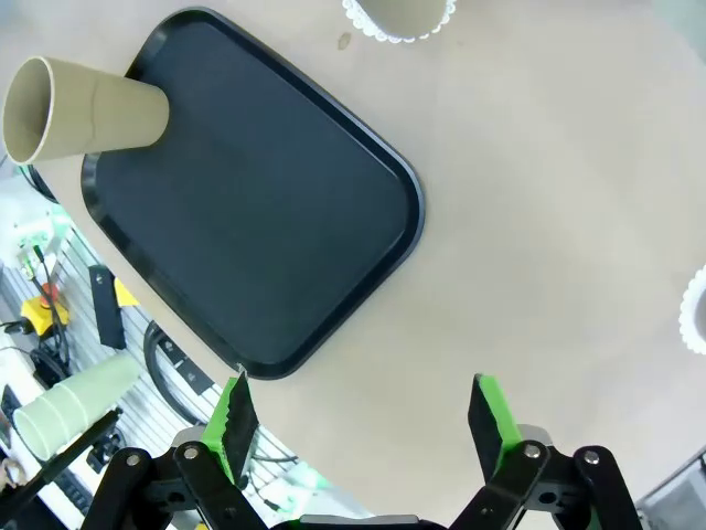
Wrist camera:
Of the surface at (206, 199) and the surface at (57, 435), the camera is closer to the surface at (206, 199).
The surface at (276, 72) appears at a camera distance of 0.312 metres.
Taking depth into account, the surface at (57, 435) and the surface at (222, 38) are 0.563 metres apart.
